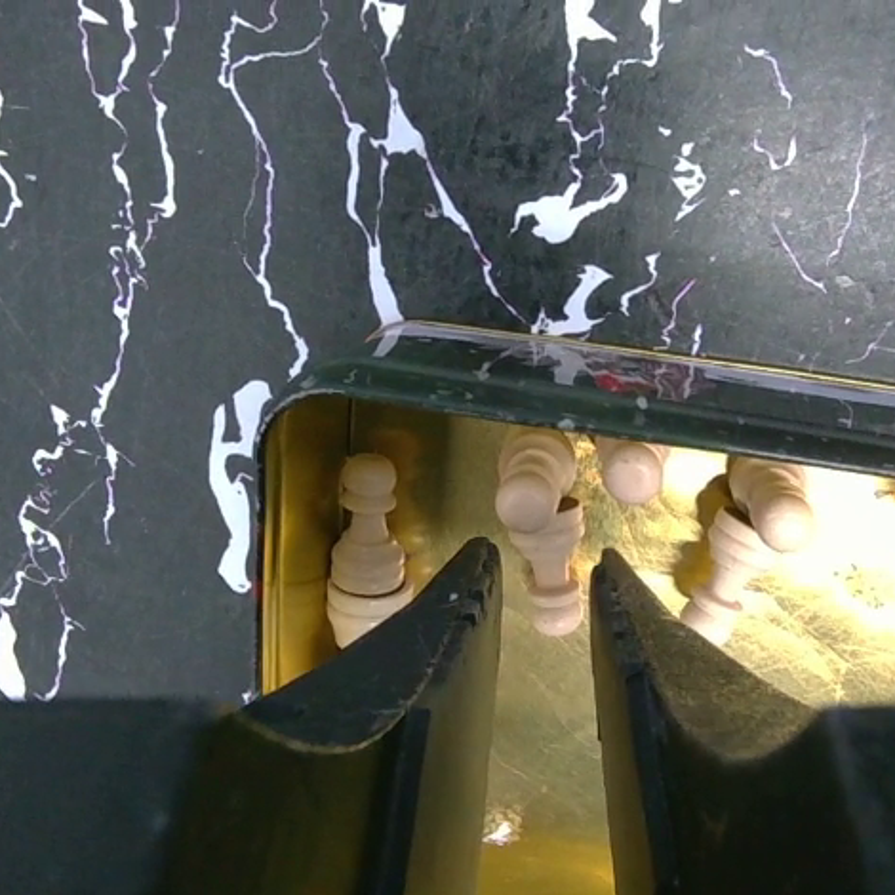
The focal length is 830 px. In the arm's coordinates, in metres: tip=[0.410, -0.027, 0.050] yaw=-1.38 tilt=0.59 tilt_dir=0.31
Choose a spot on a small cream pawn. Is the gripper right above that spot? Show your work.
Small cream pawn: at (537, 452)
Spot straight below the gripper: (547, 536)
Gap right in the picture ~ -0.003 m
Gap up in the picture ~ 0.016 m
Picture right, in the arm's axes = (cos(yaw), sin(yaw)) = (cos(-1.38), sin(-1.38)) = (0.190, -0.982)
Picture up, in the arm's axes = (-sin(yaw), cos(yaw)) = (0.982, 0.190)
Move = gap right * picture right + gap up * picture up = -0.003 * (0.190, -0.982) + 0.016 * (0.982, 0.190) = (0.015, 0.006) m
Goal = tip + move = (0.410, -0.027) + (0.015, 0.006) = (0.425, -0.021) m
Length of the move = sqrt(0.015**2 + 0.006**2) = 0.016 m
Lined up (within 0.02 m)? 0.016 < 0.02, so yes
